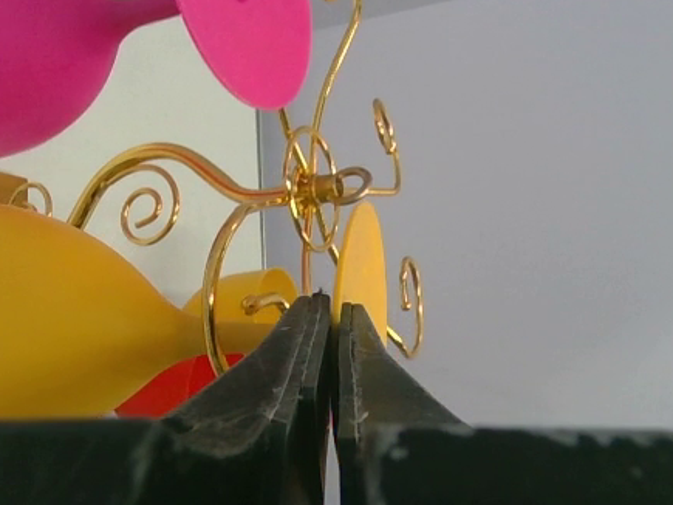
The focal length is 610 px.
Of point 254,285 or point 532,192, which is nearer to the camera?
point 254,285

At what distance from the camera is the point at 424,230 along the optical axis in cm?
85.6

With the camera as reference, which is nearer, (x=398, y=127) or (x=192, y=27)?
(x=192, y=27)

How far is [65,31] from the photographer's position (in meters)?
0.191

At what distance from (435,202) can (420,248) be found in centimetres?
6.9

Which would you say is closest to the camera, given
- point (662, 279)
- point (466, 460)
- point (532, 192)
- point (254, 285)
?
point (466, 460)

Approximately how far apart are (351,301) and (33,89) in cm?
13.2

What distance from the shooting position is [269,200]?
27.8 centimetres

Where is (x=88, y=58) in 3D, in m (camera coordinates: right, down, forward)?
(-0.081, -0.064, 0.200)

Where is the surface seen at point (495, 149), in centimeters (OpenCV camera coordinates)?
(21.9, -14.1, 82.4)

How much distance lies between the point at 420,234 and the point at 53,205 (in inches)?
19.22

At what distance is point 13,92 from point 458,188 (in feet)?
2.305

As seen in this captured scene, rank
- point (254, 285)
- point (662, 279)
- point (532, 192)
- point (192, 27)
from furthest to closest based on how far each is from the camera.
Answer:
point (532, 192) > point (662, 279) > point (254, 285) > point (192, 27)

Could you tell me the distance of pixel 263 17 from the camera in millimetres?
188

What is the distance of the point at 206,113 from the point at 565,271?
506mm

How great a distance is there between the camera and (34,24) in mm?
189

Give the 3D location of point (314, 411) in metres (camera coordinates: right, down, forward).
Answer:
(-0.003, 0.025, 0.094)

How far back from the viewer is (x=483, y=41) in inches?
33.01

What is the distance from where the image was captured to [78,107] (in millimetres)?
218

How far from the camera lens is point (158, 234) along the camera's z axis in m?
0.640

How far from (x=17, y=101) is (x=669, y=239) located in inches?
29.58

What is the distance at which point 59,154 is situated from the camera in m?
0.548

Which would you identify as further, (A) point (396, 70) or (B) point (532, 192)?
(A) point (396, 70)
